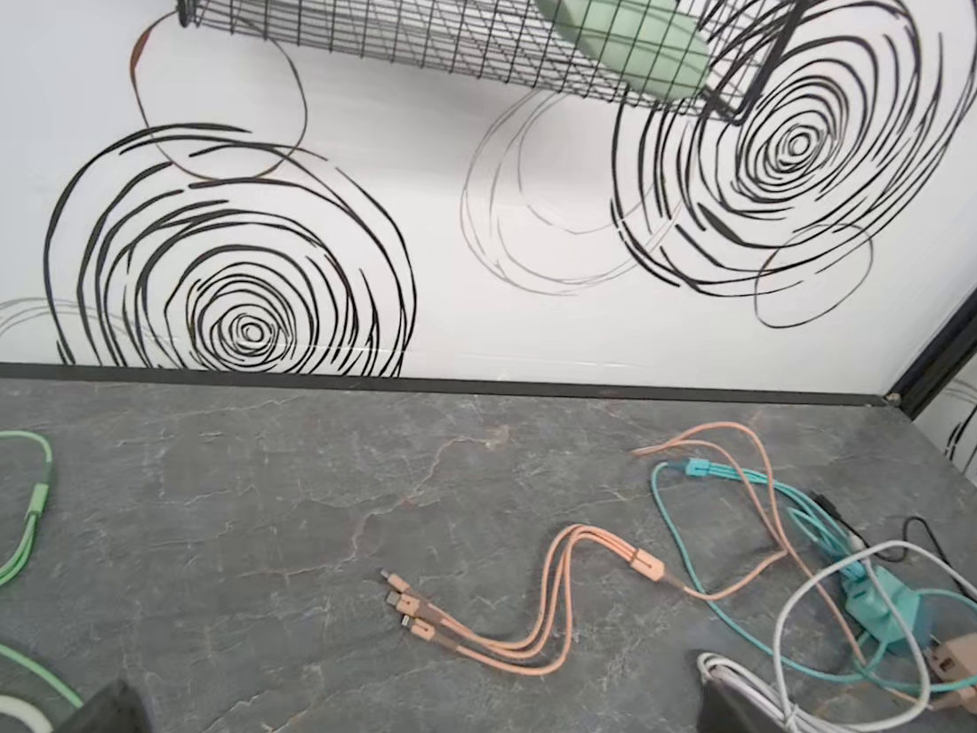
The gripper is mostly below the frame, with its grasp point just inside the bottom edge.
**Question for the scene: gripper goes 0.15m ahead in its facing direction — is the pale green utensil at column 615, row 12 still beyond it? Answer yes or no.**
Yes.

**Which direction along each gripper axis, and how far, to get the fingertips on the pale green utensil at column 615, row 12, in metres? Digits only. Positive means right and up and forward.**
+0.087, +0.101, +0.226

